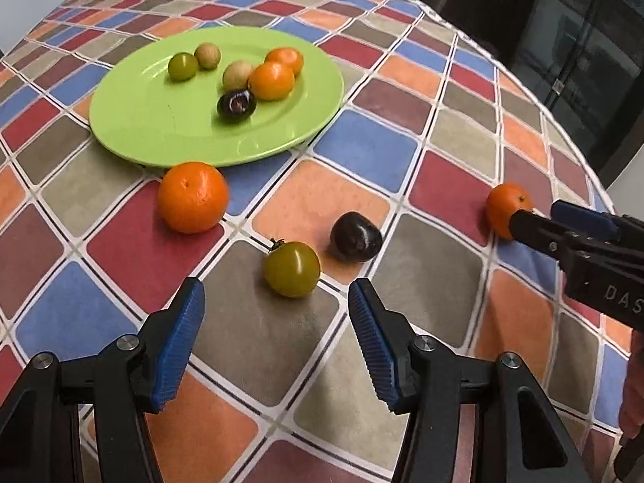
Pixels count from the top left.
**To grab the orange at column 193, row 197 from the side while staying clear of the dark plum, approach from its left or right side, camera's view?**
left

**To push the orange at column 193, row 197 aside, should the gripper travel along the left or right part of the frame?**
left

